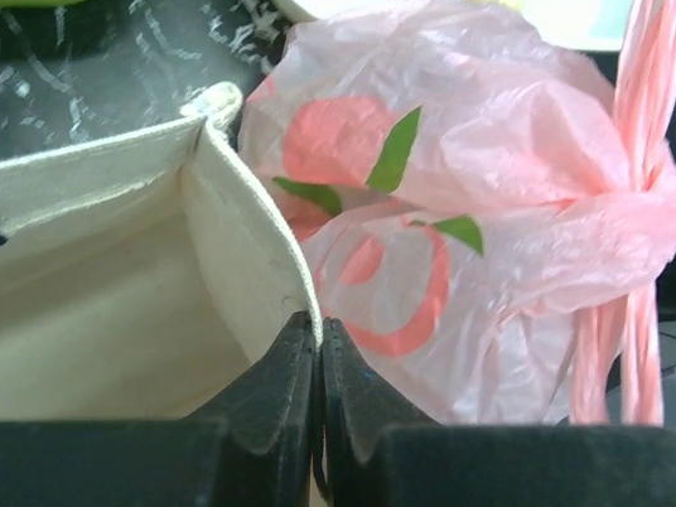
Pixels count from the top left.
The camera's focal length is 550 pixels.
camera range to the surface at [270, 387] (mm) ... 92
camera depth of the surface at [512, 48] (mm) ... 272
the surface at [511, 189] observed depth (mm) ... 229
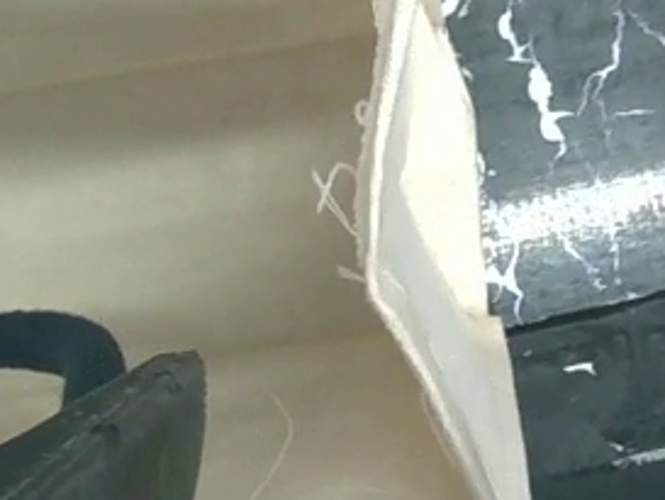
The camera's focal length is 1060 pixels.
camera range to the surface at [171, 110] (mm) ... 405
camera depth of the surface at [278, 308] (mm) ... 419
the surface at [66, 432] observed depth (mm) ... 116
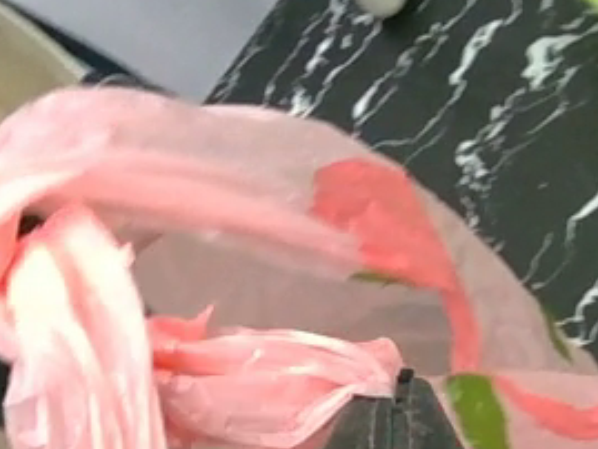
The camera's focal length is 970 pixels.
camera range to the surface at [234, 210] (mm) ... 164
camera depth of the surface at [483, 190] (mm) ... 571
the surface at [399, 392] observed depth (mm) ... 136
